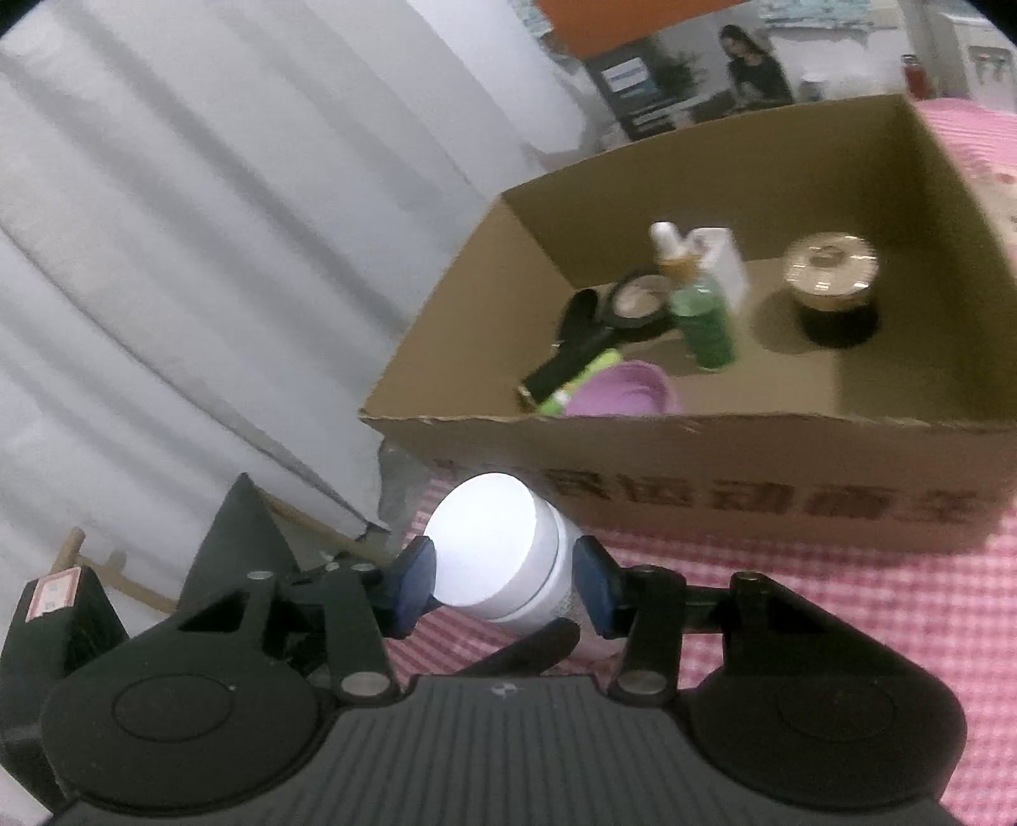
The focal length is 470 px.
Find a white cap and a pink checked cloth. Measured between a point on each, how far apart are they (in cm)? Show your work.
White cap: at (492, 534), depth ≈ 13.4 cm
Pink checked cloth: at (891, 589), depth ≈ 15.3 cm
Difference across the image ≈ 18.5 cm
Depth difference = 15.3 - 13.4 = 1.9 cm
Total distance = √(difference across the image² + depth difference²) = √(18.5² + 1.9²) = 18.6 cm
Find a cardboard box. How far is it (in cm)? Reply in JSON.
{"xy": [888, 443], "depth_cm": 10.7}
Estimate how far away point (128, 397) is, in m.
0.756
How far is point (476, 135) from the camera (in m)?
1.157
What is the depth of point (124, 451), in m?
0.752
